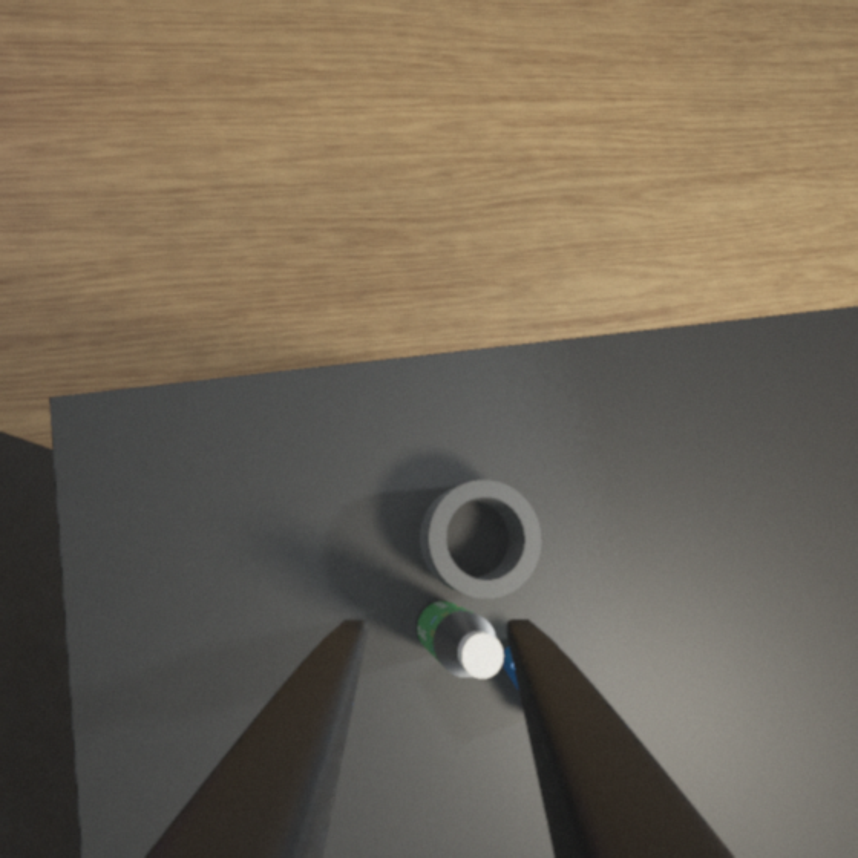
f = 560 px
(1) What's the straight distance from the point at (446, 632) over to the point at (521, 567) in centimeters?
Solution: 11.5 centimeters.
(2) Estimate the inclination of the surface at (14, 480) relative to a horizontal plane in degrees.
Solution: 90°.
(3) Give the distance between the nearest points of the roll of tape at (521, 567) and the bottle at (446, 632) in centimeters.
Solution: 1.1 centimeters.
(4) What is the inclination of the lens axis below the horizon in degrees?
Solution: 74°.
